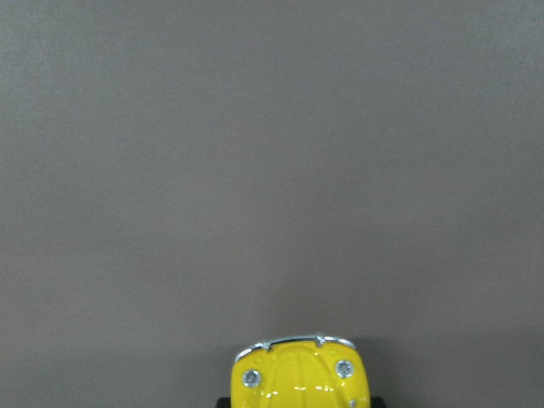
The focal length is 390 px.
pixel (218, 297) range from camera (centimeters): 18
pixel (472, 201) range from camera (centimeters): 17
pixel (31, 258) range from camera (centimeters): 17
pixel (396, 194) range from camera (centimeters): 17
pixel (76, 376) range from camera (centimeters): 18
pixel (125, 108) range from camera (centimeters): 17
